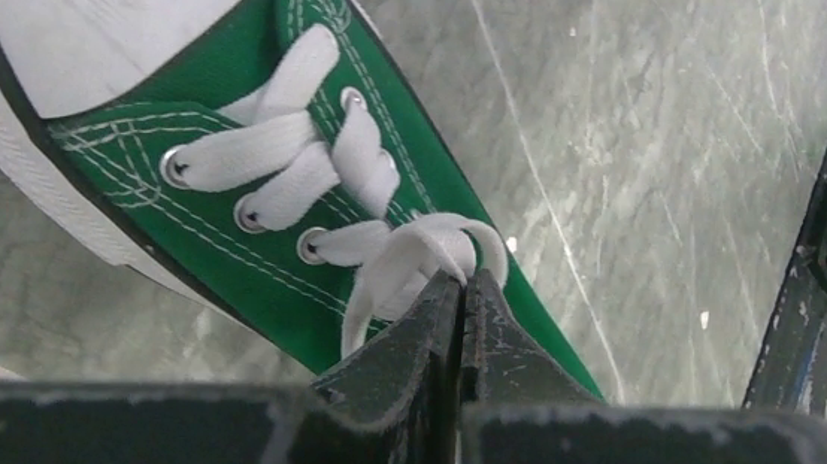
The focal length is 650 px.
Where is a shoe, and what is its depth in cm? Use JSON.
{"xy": [167, 70], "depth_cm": 12.9}
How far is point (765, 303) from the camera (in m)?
0.41
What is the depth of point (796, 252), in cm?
44.4
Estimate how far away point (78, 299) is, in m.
0.16
